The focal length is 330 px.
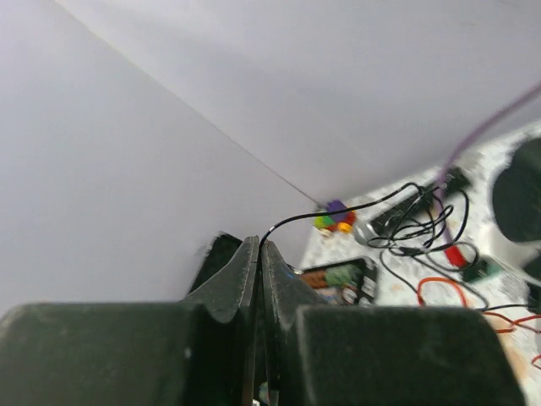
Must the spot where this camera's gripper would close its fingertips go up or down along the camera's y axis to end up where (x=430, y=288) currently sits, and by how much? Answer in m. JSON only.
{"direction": "down", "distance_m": 0.111}

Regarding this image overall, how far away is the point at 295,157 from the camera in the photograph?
850mm

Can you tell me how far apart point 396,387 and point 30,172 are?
2.421 ft

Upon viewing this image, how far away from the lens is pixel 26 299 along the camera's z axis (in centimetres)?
55.8

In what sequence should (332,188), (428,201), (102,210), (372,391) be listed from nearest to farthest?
(372,391), (428,201), (102,210), (332,188)

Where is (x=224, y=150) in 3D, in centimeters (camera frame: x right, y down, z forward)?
(-10.1, -14.4, 85.4)

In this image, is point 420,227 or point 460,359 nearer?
point 460,359

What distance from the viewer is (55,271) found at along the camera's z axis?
59.2 cm

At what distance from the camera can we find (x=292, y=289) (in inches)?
3.41

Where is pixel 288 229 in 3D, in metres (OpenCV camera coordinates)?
(0.067, 0.063, 0.895)

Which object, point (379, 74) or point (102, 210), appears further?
point (102, 210)

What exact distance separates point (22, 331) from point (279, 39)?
0.659 meters

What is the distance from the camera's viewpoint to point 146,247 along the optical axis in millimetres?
689

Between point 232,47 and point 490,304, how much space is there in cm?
61.3

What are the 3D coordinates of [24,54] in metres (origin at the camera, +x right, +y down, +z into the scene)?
(-0.478, -0.303, 0.656)

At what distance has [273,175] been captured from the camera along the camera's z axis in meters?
0.919

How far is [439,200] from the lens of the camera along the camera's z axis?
583 millimetres

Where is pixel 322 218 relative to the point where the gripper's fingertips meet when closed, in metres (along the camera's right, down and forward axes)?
(0.143, 0.012, 0.652)

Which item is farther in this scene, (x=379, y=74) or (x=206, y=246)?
(x=206, y=246)

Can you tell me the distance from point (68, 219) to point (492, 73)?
2.568ft

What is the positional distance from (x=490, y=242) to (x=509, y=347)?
0.586ft

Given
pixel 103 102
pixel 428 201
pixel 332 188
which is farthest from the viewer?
pixel 332 188

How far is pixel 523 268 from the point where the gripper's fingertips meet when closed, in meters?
0.265

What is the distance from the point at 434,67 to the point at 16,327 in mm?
651

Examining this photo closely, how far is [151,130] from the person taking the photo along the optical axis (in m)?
0.761

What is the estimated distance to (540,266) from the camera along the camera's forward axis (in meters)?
0.283

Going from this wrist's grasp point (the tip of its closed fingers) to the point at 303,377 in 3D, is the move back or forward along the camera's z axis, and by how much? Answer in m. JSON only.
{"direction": "back", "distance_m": 0.116}
